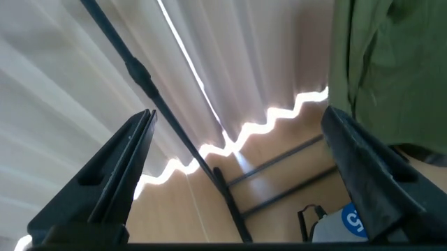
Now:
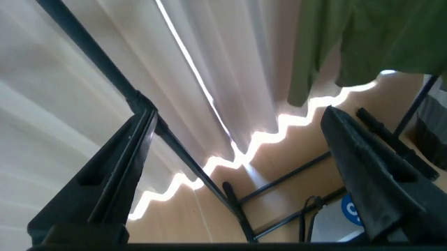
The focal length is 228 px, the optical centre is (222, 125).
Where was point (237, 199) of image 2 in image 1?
[226, 182]
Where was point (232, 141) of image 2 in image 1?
[224, 131]
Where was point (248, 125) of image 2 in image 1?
[239, 116]
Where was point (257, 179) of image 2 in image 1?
[245, 165]
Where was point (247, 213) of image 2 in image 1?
[235, 196]
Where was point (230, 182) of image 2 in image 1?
[220, 167]
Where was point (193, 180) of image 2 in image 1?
[187, 165]
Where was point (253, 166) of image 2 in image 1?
[242, 154]
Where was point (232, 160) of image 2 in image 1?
[223, 148]
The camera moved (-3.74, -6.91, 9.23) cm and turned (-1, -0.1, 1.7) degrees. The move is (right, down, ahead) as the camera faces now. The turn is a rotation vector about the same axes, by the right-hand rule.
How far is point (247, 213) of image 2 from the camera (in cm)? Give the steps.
Match in image 1: (235, 196)
Lens distortion: small
Corrected for the turn = (235, 196) rotated by (1, 0.1, -1.7) degrees = (237, 191)
Shift in y = 191 - 213 = -22 px
Pixels from centre = 191 - 125 = 66 px
Depth = (focal length × move down - pixels from centre × move ahead) / shift = (228 × (-6.91) - 66 × 9.23) / (-22) = (-1575.48 - 609.18) / (-22) = -2184.66 / (-22) = 99.3 cm
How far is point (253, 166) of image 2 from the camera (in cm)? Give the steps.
Match in image 1: (242, 154)
Lens distortion: small
Corrected for the turn = (242, 154) rotated by (1, 0.1, -1.7) degrees = (243, 149)
Shift in y = 149 - 166 = -17 px
Pixels from centre = 149 - 125 = 24 px
Depth = (focal length × move down - pixels from centre × move ahead) / shift = (228 × (-6.91) - 24 × 9.23) / (-17) = (-1575.48 - 221.52) / (-17) = -1797 / (-17) = 105.7 cm
